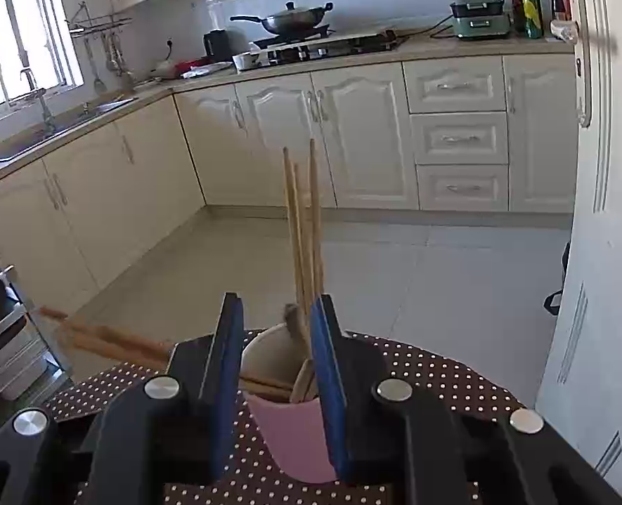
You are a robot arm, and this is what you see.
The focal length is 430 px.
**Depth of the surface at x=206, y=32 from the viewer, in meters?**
2.304 meters

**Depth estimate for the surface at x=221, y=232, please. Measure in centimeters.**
217.6 centimeters

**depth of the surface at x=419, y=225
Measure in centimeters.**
188.9 centimeters

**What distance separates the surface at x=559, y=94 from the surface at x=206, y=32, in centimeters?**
197.5 centimeters

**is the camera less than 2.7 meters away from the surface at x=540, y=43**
yes

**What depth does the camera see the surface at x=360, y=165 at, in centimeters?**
187.9 centimeters

